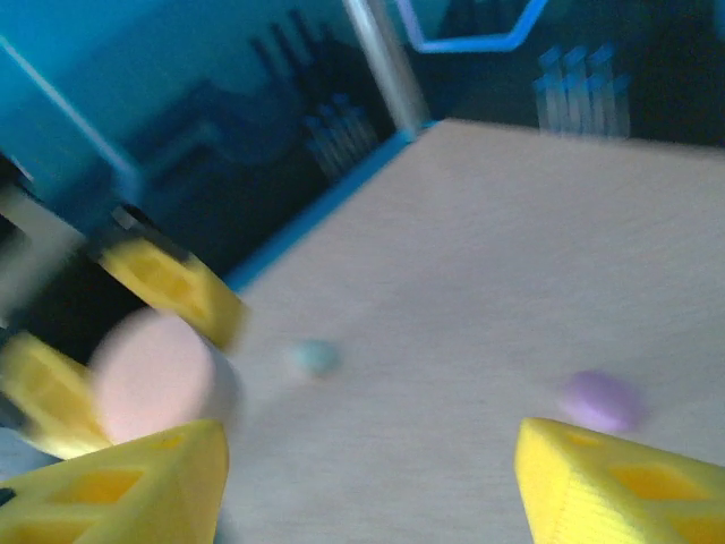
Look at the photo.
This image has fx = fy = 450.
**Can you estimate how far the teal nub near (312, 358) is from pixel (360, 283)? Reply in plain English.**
A straight line from pixel (360, 283) to the teal nub near (312, 358) would be 14.6 cm long.

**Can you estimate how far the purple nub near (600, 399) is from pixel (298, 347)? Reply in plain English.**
A straight line from pixel (298, 347) to the purple nub near (600, 399) would be 35.0 cm long.

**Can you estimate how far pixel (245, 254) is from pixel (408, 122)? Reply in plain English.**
A straight line from pixel (408, 122) to pixel (245, 254) would be 43.3 cm long.

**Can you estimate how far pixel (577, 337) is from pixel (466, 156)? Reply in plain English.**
A straight line from pixel (466, 156) to pixel (577, 337) would be 40.9 cm long.

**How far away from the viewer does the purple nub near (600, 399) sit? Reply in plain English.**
From where the picture was taken, the purple nub near (600, 399) is about 37.6 cm away.

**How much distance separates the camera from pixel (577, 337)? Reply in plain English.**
The range from the camera to pixel (577, 337) is 45.0 cm.

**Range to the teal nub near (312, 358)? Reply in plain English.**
The teal nub near (312, 358) lies at roughly 55.6 cm from the camera.

